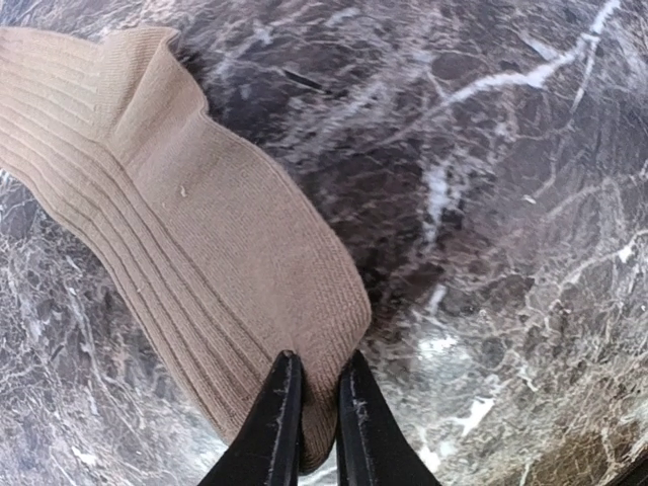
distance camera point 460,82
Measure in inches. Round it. ~4 in
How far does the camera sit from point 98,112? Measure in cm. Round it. ~12 cm
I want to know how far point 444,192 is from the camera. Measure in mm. ~117 mm
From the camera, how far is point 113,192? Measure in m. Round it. ~0.12 m
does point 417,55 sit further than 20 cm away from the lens no
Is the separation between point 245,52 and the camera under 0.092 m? no
